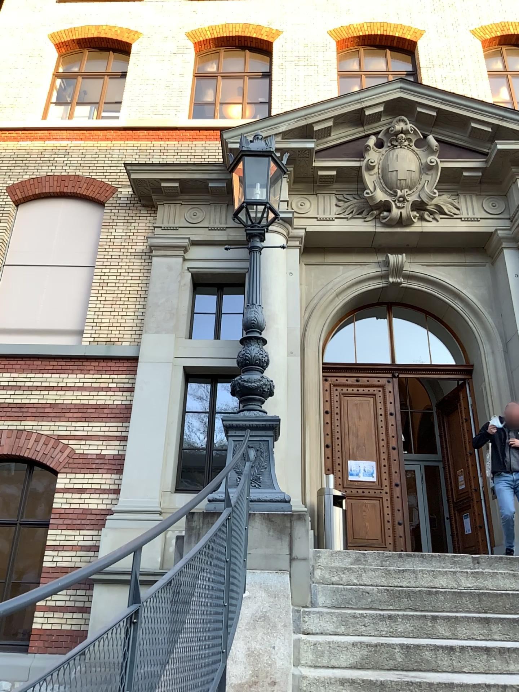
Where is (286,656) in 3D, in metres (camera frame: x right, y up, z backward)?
(0.15, -1.67, -3.01)

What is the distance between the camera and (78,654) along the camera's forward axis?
1534 millimetres

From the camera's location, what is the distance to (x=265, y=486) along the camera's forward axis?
4387 mm

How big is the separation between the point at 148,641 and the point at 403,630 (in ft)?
6.90

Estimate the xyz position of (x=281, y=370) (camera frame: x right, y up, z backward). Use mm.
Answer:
(195, -271, -4945)

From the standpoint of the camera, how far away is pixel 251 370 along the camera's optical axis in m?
4.77

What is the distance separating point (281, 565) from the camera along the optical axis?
12.8 ft

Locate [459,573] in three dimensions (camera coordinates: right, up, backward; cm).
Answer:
(147, -172, -422)

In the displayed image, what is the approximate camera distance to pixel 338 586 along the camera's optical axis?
12.9ft

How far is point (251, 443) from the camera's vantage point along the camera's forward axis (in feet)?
14.6

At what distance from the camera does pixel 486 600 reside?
3.79 m

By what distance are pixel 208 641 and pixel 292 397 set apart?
266 cm

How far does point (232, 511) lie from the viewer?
282cm

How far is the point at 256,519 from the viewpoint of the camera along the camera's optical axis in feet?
13.2
